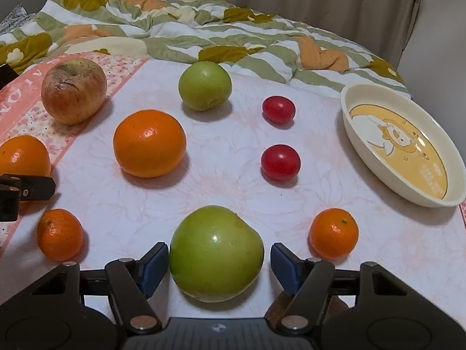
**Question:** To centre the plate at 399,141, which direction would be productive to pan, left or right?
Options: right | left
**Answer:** right

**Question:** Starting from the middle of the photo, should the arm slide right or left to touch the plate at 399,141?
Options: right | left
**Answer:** right

